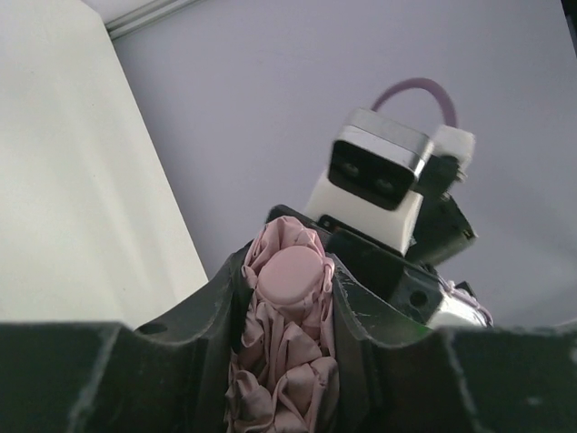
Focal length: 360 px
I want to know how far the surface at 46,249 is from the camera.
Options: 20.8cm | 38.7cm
38.7cm

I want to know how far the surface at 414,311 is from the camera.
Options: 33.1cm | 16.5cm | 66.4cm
16.5cm

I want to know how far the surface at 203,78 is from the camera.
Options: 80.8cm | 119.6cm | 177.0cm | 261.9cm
80.8cm

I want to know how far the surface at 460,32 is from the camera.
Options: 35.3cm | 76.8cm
76.8cm

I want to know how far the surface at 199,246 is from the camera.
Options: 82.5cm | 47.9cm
82.5cm

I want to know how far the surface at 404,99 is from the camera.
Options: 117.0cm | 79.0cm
79.0cm

